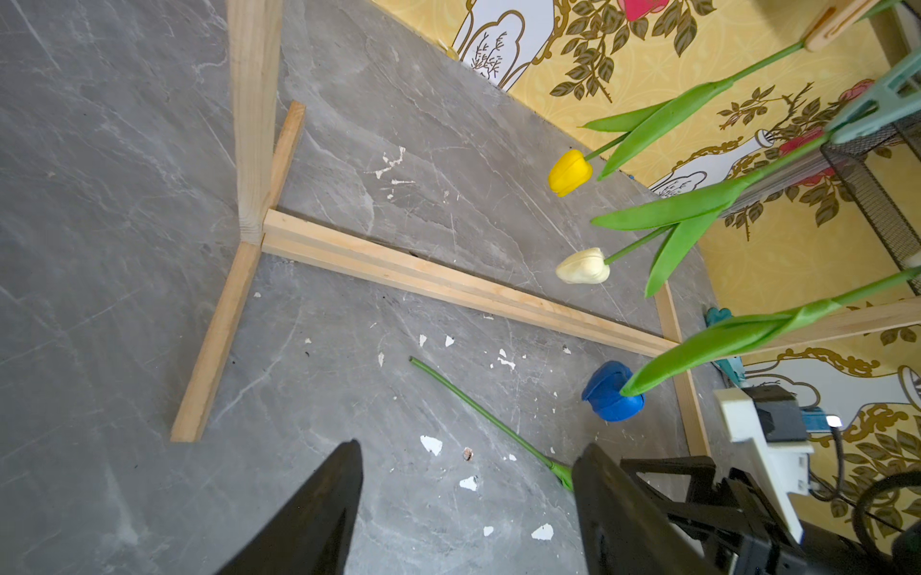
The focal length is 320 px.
**L/R offset to the green stem seen at (545,460) from the tips, in millimetres? No need to be exact.**
83 to the right

**Would the hand remain short of the green stem seen at (545,460) following a 70 mm forward move along its axis? True or false?**
true

**in my own camera frame should I move up or down so I'm pointing straight at the green stem seen at (545,460)**
down

